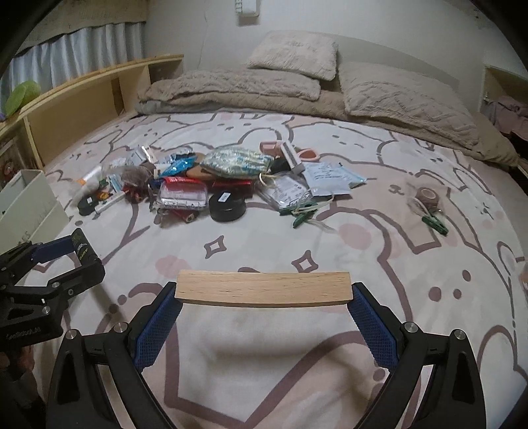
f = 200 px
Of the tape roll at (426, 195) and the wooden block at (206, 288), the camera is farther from the tape roll.
